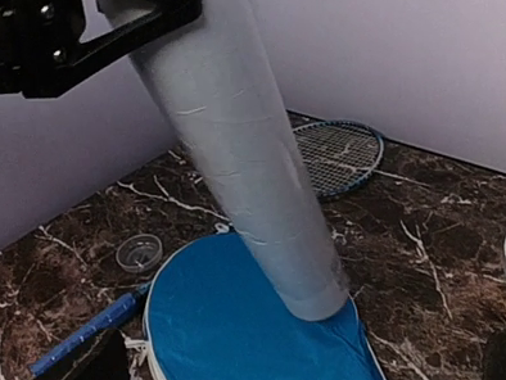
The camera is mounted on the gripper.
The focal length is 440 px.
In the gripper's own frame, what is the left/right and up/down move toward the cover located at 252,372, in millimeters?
50mm to the left, then 274mm down

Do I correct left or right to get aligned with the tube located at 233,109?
Left

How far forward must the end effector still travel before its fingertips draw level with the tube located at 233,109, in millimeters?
Roughly 143mm

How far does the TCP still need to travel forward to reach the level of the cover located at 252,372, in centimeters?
Roughly 17.7cm

